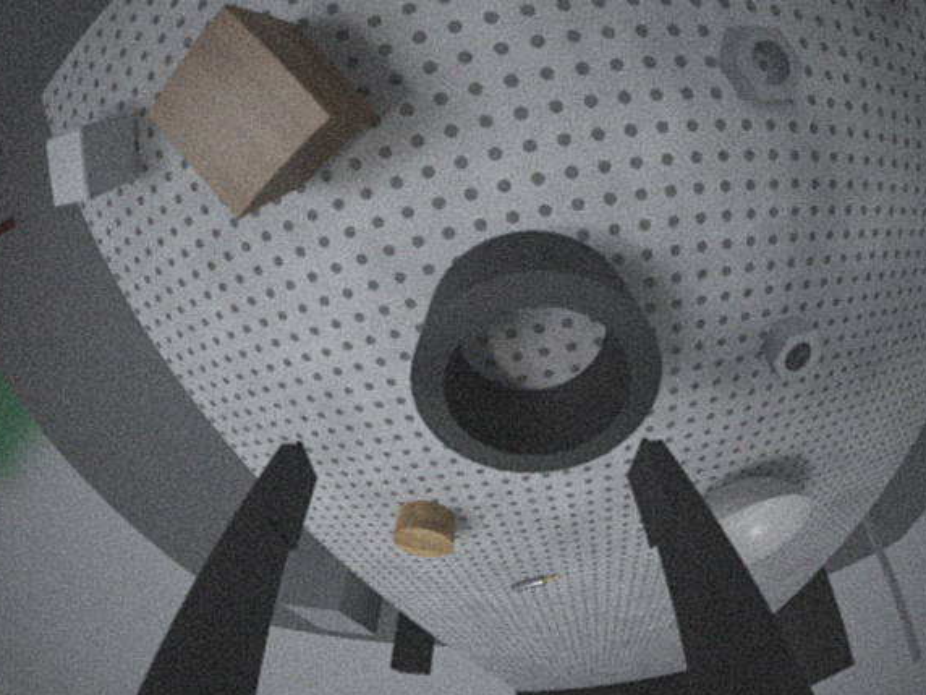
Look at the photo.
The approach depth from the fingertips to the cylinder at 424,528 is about 7.2 centimeters.
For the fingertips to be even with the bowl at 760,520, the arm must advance 6.3 centimeters.
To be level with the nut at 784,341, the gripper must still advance 6.7 centimeters.
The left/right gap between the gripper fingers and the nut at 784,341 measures 16.9 centimeters to the right.
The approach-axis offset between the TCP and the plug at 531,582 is 8.5 centimeters.
